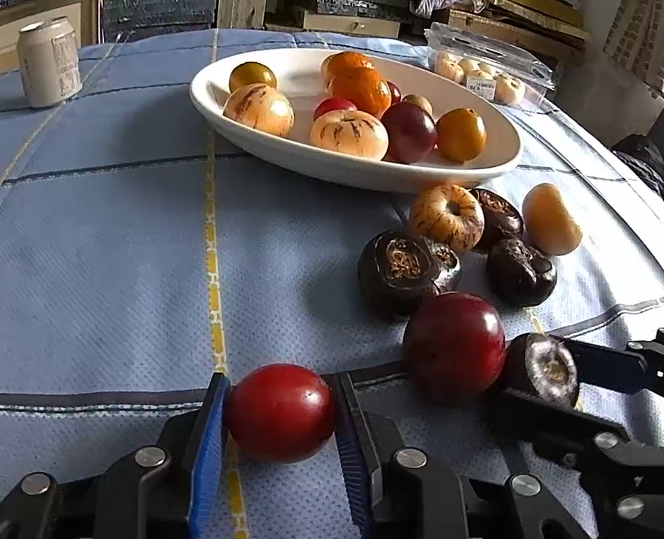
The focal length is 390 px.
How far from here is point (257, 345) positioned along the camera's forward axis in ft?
0.48

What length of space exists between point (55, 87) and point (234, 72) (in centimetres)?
19.4

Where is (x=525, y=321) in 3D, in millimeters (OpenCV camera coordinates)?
(102, 26, 184)

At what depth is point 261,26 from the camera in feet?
3.74

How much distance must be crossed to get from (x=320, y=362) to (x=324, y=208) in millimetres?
97

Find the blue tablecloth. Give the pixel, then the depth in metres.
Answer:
[59,267], 0.156 metres

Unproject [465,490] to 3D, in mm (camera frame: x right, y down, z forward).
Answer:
(31, 47, 71)

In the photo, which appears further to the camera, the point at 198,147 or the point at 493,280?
the point at 198,147

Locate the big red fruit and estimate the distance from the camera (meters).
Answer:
[454,345], 0.126 meters

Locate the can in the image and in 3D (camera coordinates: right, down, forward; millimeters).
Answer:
[49,60], at (-258, -205, 255)

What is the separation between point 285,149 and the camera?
19.0cm

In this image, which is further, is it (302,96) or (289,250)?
(302,96)

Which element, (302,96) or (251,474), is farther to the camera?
(302,96)

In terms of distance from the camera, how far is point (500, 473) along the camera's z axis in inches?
4.90

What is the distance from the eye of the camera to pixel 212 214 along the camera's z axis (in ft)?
0.65

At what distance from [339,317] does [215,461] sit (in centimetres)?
8.8

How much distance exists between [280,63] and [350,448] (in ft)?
1.16

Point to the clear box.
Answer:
(491, 70)

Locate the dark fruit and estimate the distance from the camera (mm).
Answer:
[541, 369], 135 mm

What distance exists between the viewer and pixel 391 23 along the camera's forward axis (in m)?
1.18

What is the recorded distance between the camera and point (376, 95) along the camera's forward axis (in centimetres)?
26.1

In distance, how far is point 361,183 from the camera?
20.4cm
